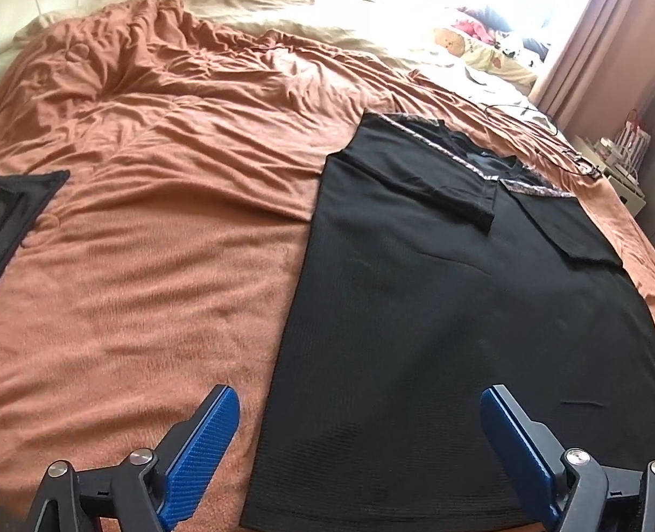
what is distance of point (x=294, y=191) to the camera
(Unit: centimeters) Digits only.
35.8
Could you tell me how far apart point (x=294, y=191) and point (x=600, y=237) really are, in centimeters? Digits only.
57.2
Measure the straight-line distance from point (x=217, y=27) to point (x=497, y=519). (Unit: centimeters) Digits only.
104.4
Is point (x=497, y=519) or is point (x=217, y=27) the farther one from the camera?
point (x=217, y=27)
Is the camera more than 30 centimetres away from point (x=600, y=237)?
yes
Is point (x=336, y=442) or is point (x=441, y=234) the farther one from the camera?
point (x=441, y=234)
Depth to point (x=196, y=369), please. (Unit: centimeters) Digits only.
19.9
